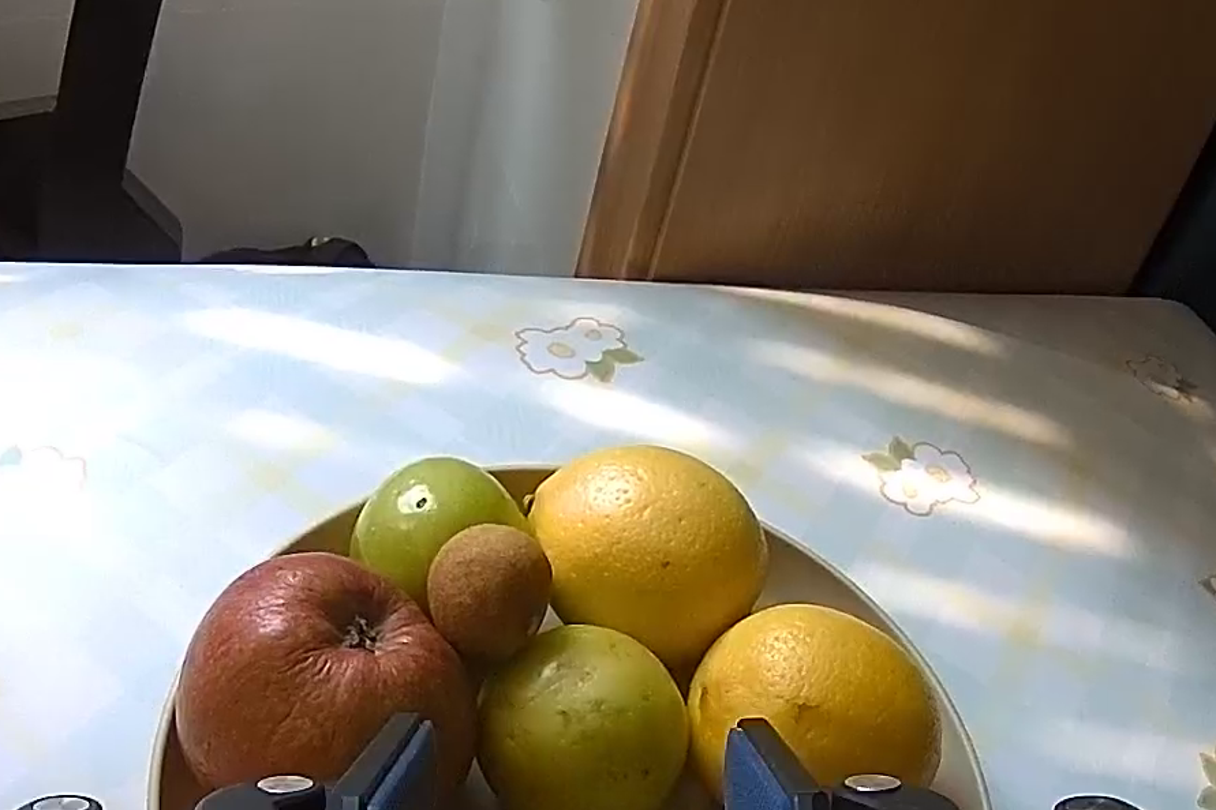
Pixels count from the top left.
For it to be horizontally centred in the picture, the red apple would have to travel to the right.
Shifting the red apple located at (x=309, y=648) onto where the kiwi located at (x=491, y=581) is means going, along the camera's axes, 1.3 inches to the right, 0.4 inches up and 1.0 inches forward.
